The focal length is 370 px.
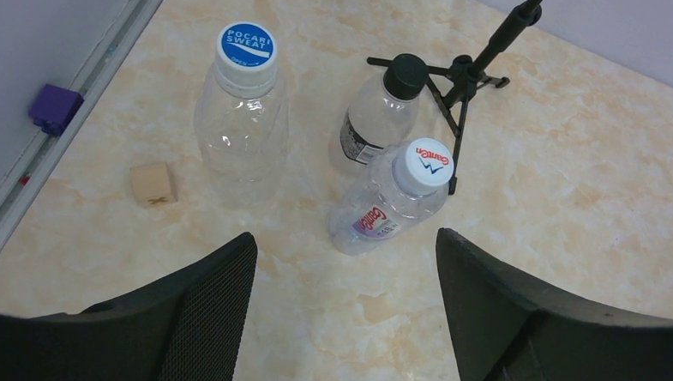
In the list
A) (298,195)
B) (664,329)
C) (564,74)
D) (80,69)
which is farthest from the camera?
(564,74)

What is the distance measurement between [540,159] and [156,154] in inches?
17.64

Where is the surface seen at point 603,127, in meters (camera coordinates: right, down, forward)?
(0.375, -0.089, 0.505)

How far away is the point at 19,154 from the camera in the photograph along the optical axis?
379mm

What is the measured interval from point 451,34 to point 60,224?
1.636 feet

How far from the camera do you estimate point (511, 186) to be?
0.44 metres

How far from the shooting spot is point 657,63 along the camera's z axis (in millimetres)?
540

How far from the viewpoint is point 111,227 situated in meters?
0.34

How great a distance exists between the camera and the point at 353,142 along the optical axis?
1.095 feet

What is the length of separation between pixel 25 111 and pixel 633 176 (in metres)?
0.72

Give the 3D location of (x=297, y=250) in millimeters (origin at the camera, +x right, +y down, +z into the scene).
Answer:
(-38, 59, 365)

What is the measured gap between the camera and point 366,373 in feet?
1.12

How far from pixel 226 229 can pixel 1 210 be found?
20.2cm

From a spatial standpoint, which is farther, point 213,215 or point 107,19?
point 107,19

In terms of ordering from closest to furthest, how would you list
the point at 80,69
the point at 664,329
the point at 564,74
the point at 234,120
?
the point at 664,329 < the point at 234,120 < the point at 80,69 < the point at 564,74

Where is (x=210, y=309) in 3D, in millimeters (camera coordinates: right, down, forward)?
(-32, 31, 96)

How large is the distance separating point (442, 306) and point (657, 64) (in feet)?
1.70

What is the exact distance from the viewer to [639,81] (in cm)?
55.3

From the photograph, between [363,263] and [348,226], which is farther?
[363,263]

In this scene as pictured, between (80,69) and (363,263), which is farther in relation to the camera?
(80,69)

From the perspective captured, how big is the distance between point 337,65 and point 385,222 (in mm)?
260

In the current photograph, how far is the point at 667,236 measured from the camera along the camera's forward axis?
0.47 meters

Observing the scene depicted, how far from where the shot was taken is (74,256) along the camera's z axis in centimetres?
32.4
